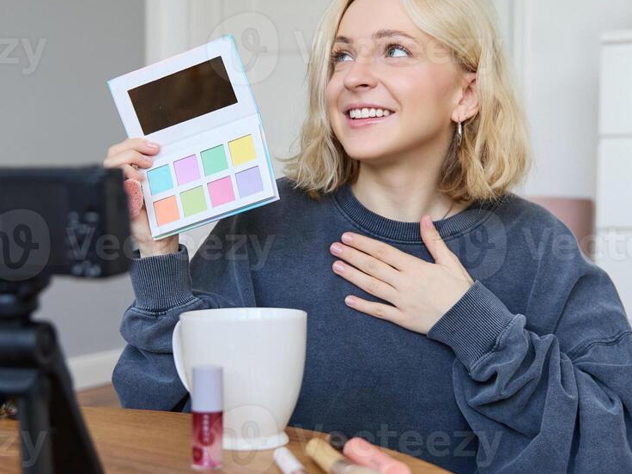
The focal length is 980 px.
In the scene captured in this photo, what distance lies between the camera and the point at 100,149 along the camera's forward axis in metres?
3.47

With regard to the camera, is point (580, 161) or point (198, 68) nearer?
point (198, 68)

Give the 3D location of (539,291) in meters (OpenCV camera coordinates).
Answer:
(0.25, 0.06, 1.08)

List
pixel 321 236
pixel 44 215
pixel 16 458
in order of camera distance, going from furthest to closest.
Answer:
pixel 321 236 → pixel 16 458 → pixel 44 215

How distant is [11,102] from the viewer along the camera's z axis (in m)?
3.06

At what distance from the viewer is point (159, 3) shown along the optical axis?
3.76 m

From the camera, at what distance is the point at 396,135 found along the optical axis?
1.18 metres

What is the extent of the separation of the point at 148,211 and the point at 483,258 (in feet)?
1.31

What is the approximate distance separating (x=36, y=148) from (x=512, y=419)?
253cm

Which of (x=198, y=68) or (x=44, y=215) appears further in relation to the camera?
(x=198, y=68)

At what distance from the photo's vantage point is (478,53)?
1.27m

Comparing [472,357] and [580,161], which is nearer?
[472,357]

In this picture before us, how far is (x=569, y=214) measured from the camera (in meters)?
2.85

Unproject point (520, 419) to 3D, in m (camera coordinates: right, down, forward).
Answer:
(0.20, 0.18, 0.95)

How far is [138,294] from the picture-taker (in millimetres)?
1015

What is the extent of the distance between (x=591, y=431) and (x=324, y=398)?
0.31m

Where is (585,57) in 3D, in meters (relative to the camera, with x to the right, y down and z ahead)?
(0.92, -0.61, 3.37)

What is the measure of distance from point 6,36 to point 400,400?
2.37 meters

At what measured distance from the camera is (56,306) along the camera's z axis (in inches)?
129

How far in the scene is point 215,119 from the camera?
987 mm

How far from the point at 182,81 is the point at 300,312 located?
0.31 metres

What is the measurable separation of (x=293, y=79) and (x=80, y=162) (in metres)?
0.91

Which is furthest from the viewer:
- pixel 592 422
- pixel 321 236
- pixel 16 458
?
pixel 321 236
